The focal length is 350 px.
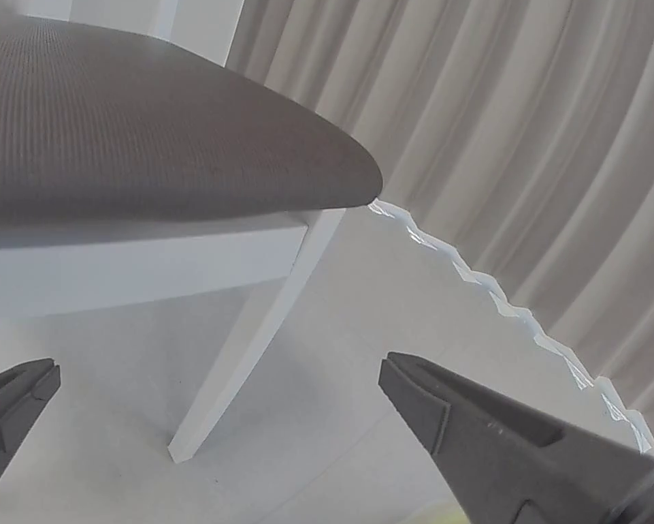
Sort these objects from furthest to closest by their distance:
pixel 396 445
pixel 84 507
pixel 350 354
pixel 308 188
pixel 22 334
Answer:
1. pixel 350 354
2. pixel 396 445
3. pixel 22 334
4. pixel 84 507
5. pixel 308 188

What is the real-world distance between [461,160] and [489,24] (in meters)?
0.517

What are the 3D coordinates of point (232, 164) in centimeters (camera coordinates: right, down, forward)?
(-3.5, -3.7, 12.9)

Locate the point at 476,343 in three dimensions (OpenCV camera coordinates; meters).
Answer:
(0.427, 0.233, 1.028)

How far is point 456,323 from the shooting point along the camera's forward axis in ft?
3.487

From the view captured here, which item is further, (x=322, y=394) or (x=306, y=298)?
(x=306, y=298)

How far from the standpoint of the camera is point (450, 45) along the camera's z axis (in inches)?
46.73

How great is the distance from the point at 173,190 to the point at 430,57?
148.4 centimetres

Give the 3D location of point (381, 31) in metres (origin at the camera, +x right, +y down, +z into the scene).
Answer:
(0.292, -0.960, 1.367)

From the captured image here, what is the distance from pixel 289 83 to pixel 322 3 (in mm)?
439

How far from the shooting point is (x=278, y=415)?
56.8 cm

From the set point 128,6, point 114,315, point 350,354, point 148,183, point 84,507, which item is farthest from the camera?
point 128,6

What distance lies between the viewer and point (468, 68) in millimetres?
1220

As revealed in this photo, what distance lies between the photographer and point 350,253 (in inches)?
43.74

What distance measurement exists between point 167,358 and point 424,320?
0.687 meters

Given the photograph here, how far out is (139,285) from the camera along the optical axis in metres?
0.157

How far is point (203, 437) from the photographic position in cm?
39.9

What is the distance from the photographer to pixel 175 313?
24.14 inches

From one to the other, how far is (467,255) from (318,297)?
0.768 metres

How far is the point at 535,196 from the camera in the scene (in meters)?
1.201

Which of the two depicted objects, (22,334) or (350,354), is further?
(350,354)

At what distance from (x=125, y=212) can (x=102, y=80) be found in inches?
3.59

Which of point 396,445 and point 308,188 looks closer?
point 308,188
